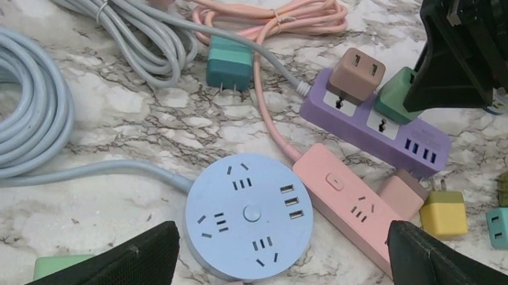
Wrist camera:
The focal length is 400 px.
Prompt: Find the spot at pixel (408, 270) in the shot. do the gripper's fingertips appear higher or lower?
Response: Higher.

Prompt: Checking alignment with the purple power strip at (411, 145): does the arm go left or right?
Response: Right.

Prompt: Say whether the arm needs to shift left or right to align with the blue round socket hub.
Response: Left.

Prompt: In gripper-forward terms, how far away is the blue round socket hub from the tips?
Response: 0.114 meters.

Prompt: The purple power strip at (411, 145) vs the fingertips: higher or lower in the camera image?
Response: Higher.

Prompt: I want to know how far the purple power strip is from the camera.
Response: 0.405 meters.

